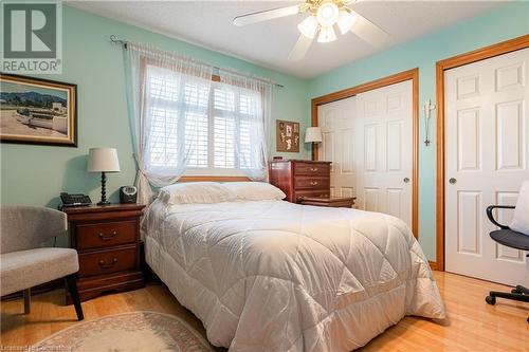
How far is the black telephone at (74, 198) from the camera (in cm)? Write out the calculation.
Edges: (60, 199), (90, 199)
True size across the view ≈ 25.3 cm
Size in the image = 90 − 60 = 30 px
Focal length ≈ 270 px
Depth = focal length × true size / size in the image = 270 × 25.3 / 30 = 227.7 cm
